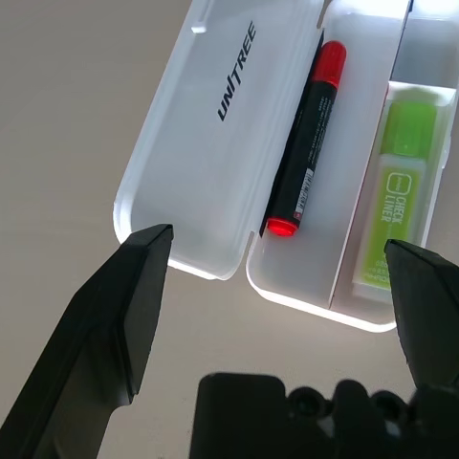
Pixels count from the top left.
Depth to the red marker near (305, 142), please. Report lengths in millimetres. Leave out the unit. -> 217
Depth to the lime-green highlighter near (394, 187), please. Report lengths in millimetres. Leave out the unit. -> 202
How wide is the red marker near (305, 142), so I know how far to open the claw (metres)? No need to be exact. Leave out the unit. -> 0.02
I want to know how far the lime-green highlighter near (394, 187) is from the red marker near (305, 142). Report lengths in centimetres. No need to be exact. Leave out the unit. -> 6
